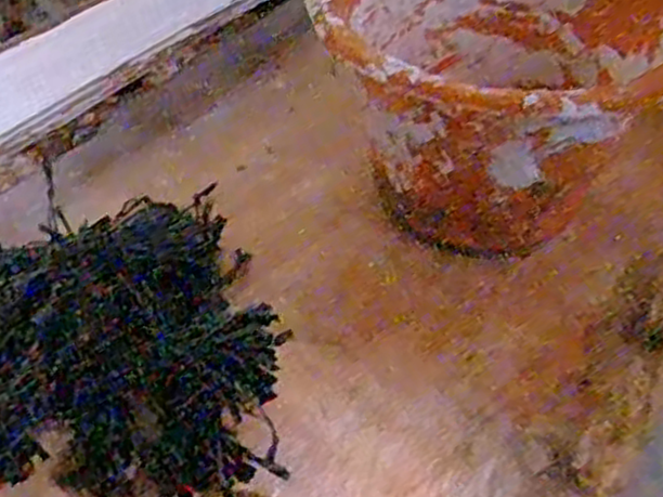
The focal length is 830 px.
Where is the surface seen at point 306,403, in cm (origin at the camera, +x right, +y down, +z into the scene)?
(-1.5, 9.1, 48.8)

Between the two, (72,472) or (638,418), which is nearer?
(72,472)

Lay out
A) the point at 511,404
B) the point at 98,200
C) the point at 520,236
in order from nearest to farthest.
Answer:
the point at 511,404 < the point at 520,236 < the point at 98,200

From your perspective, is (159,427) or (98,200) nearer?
(159,427)

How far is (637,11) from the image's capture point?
556 mm

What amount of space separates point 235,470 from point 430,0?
0.383 meters

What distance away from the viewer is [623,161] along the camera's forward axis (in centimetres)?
50.8

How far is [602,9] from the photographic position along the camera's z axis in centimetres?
58.3

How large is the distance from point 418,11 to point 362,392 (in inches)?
11.85

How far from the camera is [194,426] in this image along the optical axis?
1.460 feet

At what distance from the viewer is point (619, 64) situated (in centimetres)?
59.1

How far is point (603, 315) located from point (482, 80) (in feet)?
0.751

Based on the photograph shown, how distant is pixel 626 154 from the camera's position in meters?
0.498

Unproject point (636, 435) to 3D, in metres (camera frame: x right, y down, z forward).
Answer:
(0.177, 0.109, 0.488)

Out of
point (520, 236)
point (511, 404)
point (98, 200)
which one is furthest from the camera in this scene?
point (98, 200)

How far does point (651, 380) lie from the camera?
52.9 cm

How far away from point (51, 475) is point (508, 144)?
318 millimetres

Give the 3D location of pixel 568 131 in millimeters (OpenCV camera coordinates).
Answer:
(138, -68, 484)

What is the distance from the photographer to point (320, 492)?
1.483ft

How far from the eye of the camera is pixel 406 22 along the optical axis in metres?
0.630

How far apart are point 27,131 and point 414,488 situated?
362 mm

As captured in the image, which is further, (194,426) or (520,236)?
(520,236)

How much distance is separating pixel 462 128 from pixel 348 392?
17.2 cm
